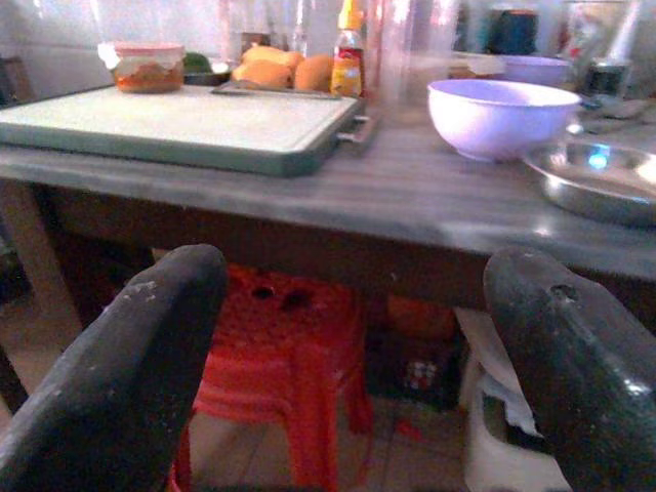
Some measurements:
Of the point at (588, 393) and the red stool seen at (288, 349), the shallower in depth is the point at (588, 393).
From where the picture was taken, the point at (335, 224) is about 13 inches away.
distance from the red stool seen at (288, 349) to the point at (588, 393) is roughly 21 inches
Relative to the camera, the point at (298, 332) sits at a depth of 24 inches.
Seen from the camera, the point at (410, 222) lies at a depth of 12 inches.
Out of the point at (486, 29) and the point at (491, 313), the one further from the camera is the point at (486, 29).
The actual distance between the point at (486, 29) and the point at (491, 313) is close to 32 inches.
